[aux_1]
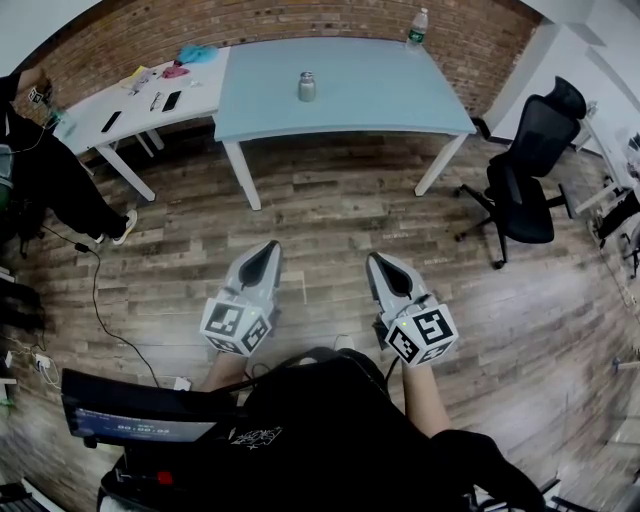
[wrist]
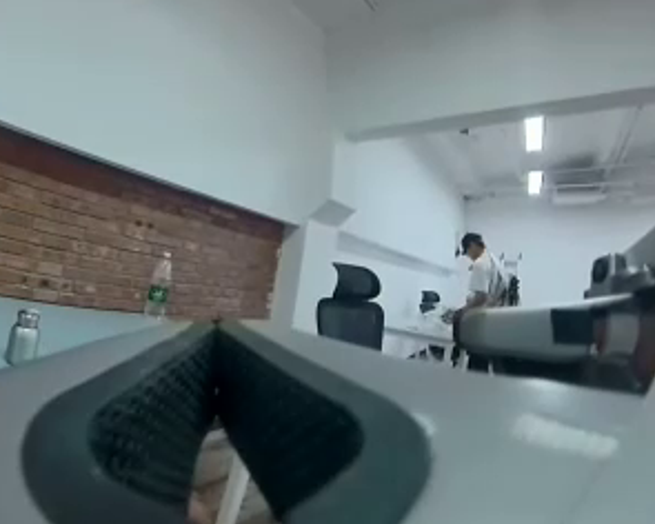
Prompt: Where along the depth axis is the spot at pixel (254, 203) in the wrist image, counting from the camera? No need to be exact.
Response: Roughly 1.8 meters.

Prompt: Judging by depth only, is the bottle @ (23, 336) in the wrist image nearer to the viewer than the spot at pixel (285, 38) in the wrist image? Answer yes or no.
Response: Yes.

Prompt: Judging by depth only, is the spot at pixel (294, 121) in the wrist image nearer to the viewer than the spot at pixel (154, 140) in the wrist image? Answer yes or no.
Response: No.

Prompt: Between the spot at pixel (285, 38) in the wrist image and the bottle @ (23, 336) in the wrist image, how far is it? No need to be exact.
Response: Roughly 2.2 meters.

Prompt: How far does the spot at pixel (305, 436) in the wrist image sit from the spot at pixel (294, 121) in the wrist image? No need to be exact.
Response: The distance is about 2.2 meters.

